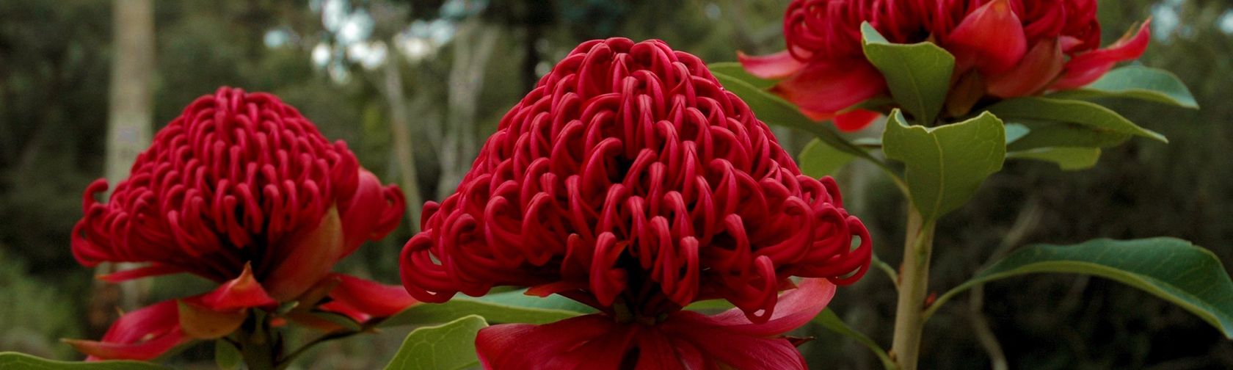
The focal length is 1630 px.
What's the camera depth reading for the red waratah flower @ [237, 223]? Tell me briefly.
Depth: 16.7 in.
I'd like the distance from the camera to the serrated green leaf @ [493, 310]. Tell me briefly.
Looks like 15.8 in.
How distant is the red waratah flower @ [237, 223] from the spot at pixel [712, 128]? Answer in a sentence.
It's about 5.8 in.
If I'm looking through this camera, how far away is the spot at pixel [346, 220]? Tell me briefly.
17.6 in from the camera.
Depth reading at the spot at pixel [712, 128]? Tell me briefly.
About 13.4 in from the camera.
